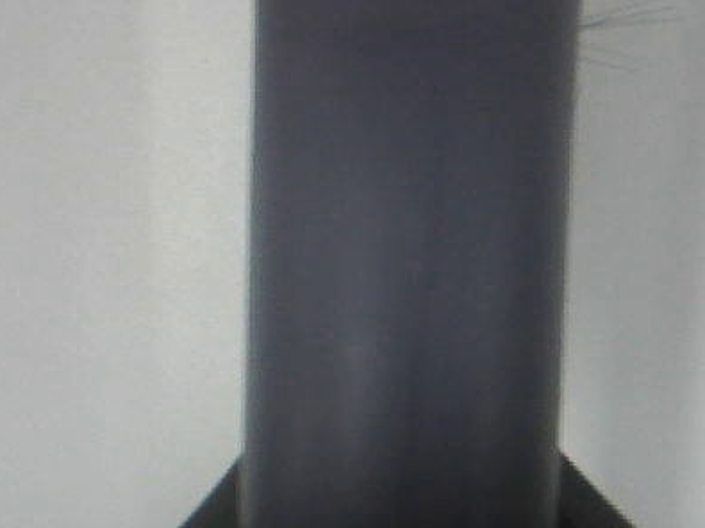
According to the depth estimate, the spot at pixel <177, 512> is 0.299 meters from the camera.
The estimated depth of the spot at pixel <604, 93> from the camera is 0.253 meters.
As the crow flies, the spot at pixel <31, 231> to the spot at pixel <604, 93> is 0.178 meters.
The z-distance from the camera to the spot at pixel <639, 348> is 0.268 meters.
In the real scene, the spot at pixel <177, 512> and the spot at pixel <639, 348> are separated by 0.159 meters, point to point.
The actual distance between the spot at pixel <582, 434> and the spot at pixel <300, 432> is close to 0.215 meters.
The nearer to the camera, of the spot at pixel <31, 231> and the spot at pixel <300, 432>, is the spot at pixel <300, 432>.
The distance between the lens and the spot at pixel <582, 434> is 0.276 meters.
